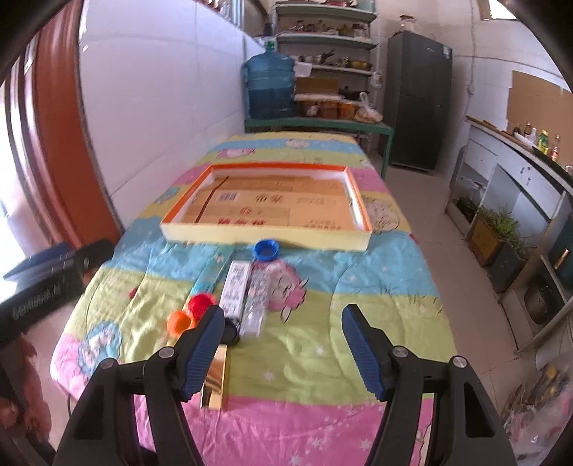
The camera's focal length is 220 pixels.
Between the spot at pixel column 269, row 351 and the spot at pixel column 198, row 217, the lens is nearest to the spot at pixel column 269, row 351.
The distance of the spot at pixel column 182, row 219 from the spot at pixel column 198, row 217 is about 31 millimeters.
Judging by eye, the spot at pixel column 326, row 162 is 535 millimeters from the camera.
Seen from the camera, the spot at pixel column 362, row 349 lies at a depth of 82 millimeters.
Comparing the spot at pixel column 246, row 344 with the spot at pixel column 356, row 98, the object at greater depth is the spot at pixel column 356, row 98.
Measured from the camera, the spot at pixel column 182, row 219 is 346 millimeters away.
